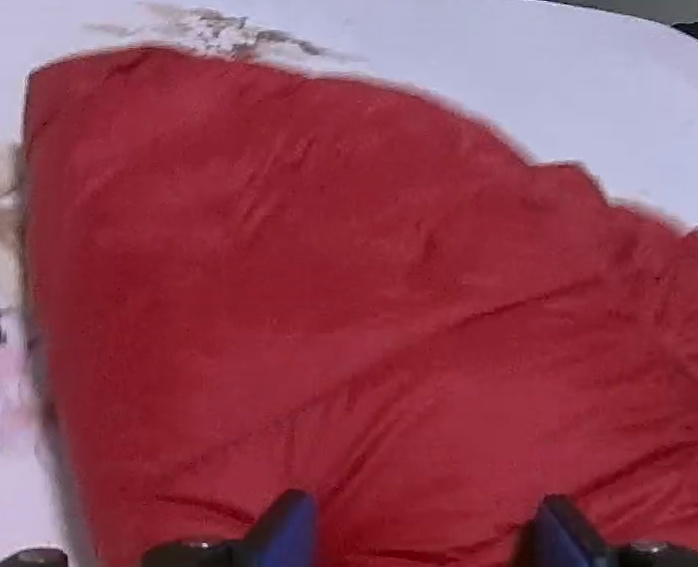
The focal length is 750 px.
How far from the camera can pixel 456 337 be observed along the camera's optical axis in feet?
0.575

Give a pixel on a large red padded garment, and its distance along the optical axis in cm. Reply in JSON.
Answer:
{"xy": [348, 302], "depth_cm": 18.0}

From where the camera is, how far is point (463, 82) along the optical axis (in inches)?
20.24

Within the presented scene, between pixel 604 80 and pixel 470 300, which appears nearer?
pixel 470 300

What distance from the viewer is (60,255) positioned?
0.221m

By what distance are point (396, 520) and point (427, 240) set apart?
0.091 metres

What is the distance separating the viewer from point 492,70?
0.552m

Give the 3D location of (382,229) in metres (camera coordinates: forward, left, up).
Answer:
(0.208, -0.009, 0.015)

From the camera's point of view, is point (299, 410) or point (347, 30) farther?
point (347, 30)

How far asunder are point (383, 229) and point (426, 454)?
0.078m

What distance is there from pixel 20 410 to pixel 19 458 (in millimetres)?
19

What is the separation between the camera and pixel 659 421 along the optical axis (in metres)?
0.169

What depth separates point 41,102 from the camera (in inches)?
11.58

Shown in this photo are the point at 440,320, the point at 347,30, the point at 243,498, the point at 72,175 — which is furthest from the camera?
the point at 347,30

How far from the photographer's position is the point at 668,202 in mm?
442

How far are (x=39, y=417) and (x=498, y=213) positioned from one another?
0.515ft

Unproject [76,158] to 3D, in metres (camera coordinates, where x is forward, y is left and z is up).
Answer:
(0.250, 0.097, 0.045)

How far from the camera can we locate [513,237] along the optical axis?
21.6cm
